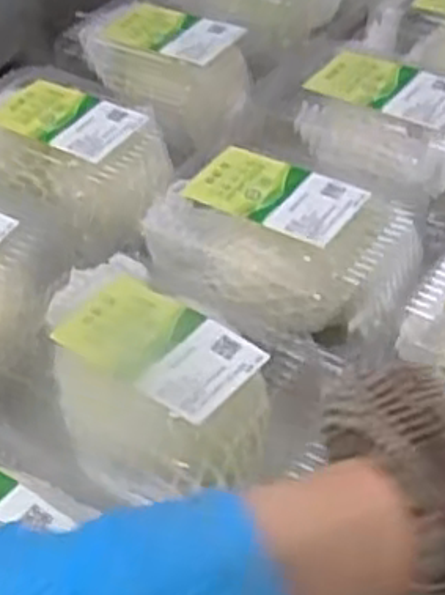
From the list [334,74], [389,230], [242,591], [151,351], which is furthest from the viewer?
[334,74]

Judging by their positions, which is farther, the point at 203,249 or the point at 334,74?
the point at 334,74

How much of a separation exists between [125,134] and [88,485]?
0.882ft

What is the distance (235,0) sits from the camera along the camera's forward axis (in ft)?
2.654

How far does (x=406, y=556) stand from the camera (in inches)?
11.70

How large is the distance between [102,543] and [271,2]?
1.981ft

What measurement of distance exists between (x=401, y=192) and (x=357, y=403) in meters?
0.351

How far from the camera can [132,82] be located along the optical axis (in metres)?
0.752

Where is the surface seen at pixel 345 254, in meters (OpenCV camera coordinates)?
(0.070, -0.025, 0.589)

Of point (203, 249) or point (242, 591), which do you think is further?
point (203, 249)

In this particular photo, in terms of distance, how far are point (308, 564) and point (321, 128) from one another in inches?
16.90

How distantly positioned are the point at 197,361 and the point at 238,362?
2.1cm

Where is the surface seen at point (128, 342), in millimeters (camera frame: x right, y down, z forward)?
(-49, 23, 508)

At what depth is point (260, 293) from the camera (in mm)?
603

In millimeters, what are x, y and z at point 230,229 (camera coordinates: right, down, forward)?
(4, -41, 603)

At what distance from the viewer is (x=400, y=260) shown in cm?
60.1

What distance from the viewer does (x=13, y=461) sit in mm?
477

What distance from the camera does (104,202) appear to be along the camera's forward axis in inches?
25.49

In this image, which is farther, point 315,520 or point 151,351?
point 151,351

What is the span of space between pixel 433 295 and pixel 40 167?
0.908ft

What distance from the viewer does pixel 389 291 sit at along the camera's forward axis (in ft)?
1.995

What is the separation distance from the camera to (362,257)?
1.954 feet

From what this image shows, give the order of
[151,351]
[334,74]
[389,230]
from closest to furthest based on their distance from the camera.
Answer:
[151,351]
[389,230]
[334,74]
